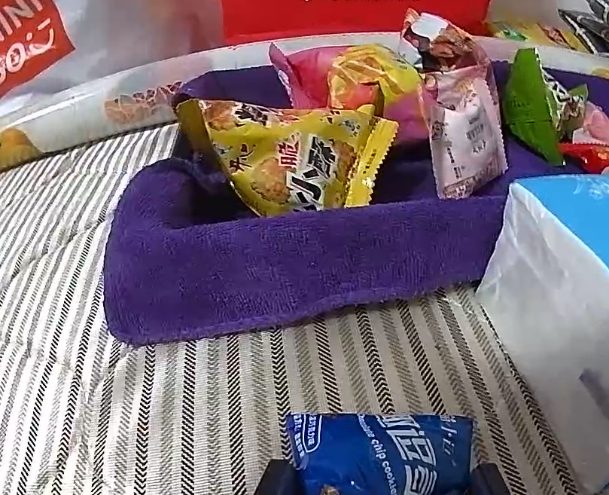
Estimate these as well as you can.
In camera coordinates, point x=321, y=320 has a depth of 17cm.
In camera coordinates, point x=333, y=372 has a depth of 15cm.
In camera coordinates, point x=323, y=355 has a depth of 15cm.
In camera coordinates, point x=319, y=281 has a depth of 15cm.
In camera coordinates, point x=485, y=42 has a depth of 33cm.
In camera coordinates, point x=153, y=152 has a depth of 31cm.
